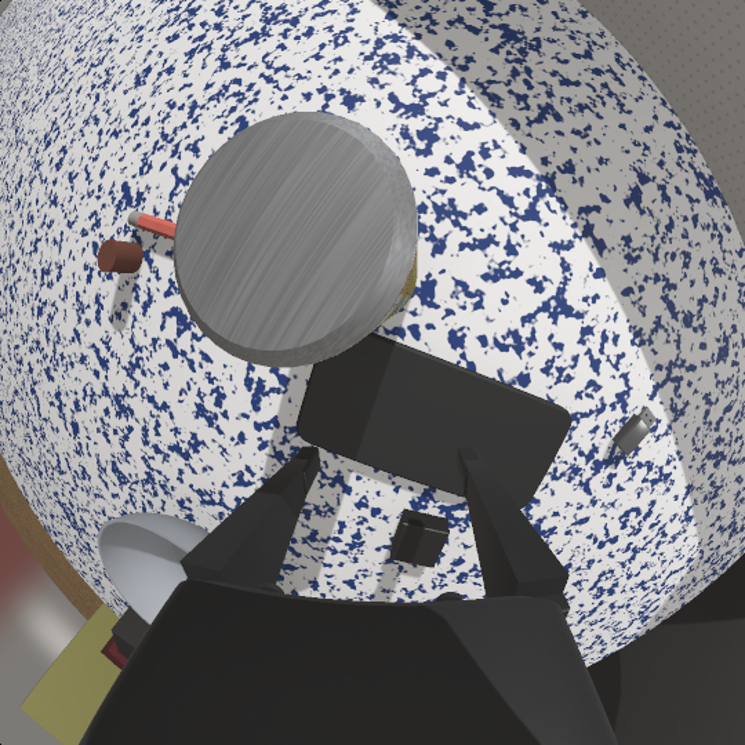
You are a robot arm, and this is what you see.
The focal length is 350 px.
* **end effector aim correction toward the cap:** 0.178 m left / 0.108 m up
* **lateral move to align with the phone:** 0.020 m right
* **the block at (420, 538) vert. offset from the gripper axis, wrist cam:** 0.078 m down
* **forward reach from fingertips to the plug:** 0.042 m
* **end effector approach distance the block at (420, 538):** 0.036 m
